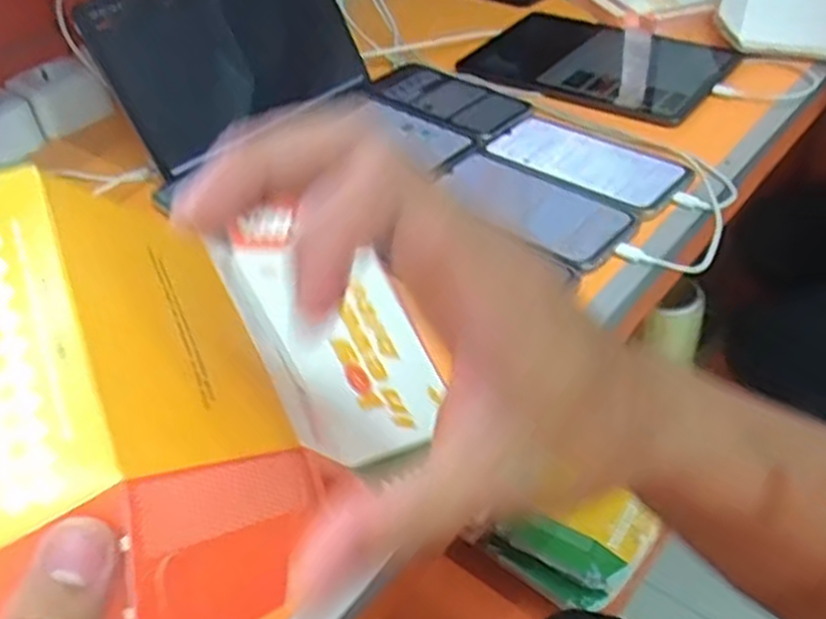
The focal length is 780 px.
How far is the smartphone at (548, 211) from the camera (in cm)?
62.5
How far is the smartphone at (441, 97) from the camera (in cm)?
78.0
